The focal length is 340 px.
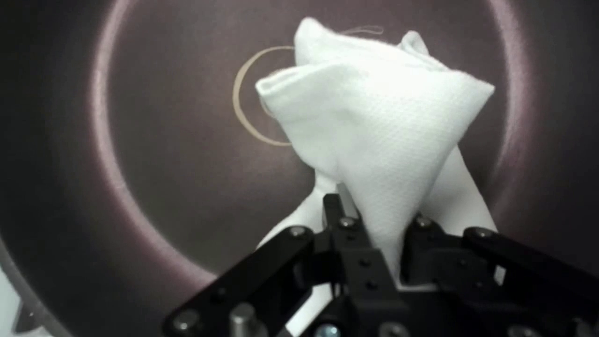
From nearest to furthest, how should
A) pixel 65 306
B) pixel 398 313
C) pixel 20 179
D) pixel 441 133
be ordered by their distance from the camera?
pixel 398 313
pixel 441 133
pixel 65 306
pixel 20 179

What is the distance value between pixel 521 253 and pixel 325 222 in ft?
0.232

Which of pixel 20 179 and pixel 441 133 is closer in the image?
pixel 441 133

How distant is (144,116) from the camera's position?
207mm

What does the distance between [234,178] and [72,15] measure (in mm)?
135

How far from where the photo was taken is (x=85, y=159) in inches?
8.01

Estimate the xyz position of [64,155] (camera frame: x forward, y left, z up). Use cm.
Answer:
(19.8, 13.5, 0.8)

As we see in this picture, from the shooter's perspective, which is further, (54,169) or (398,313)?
(54,169)

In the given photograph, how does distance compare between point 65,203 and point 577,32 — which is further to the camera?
point 65,203

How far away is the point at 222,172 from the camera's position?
200 millimetres

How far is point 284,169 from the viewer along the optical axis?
195 millimetres

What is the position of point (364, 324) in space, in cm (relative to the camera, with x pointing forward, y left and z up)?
(7.5, -1.4, -3.4)

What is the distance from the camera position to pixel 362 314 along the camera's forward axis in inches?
3.06

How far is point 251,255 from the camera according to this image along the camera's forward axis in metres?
0.109

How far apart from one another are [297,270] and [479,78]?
0.141 meters

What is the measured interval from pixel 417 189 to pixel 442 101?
3.2cm

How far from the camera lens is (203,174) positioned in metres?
0.202

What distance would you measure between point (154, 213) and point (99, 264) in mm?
39

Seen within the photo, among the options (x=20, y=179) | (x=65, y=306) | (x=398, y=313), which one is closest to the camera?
(x=398, y=313)

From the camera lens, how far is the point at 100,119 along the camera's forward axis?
210 mm

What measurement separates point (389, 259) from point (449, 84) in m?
0.067

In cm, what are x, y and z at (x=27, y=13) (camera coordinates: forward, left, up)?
(18.8, 14.8, 8.5)

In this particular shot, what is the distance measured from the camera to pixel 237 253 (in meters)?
0.198
